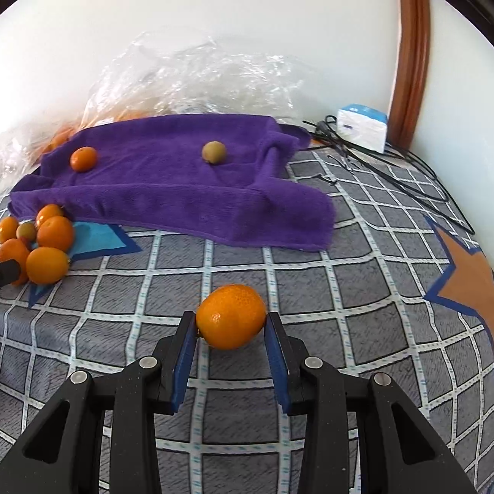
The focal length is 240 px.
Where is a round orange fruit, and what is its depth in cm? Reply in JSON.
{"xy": [231, 316], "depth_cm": 10.4}
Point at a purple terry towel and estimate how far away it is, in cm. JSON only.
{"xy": [151, 177], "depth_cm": 23.7}
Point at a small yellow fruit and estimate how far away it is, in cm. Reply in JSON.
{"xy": [214, 151], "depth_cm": 23.6}
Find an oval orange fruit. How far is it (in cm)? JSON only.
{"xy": [47, 265], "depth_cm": 14.3}
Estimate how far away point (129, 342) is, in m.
0.125
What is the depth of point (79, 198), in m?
0.180
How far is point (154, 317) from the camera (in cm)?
13.8
